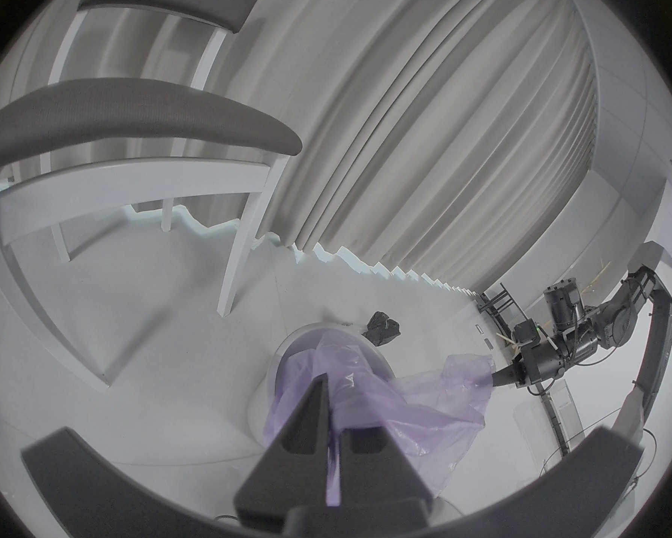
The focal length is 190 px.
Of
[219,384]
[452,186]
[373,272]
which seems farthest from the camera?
[373,272]

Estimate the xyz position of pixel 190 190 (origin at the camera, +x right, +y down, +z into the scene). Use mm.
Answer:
(-155, -87, 170)

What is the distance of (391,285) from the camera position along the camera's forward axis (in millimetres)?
1133

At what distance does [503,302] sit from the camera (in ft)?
7.643

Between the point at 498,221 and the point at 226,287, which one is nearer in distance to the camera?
the point at 226,287

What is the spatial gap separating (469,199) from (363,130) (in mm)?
818

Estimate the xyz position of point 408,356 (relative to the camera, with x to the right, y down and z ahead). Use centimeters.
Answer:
(30.8, 36.8, 75.1)

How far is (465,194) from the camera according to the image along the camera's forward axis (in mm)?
976

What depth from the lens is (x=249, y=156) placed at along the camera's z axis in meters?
0.549

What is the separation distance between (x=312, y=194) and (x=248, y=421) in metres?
0.684

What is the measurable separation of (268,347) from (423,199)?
0.875 meters

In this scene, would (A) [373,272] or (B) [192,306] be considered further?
(A) [373,272]

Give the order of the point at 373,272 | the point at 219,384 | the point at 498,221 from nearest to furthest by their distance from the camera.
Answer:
the point at 219,384 → the point at 373,272 → the point at 498,221

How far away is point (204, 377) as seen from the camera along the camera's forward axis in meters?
0.325

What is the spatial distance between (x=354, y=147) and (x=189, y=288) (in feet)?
2.146

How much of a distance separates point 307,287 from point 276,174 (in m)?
0.501

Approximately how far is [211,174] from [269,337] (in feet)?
1.406

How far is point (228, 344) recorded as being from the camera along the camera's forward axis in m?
0.411

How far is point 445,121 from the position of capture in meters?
0.628

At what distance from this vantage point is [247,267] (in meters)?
0.627

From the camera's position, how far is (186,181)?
15.8 centimetres

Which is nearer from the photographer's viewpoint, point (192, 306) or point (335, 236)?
point (192, 306)

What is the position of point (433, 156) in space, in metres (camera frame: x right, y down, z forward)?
(0.434, -0.500, 0.745)
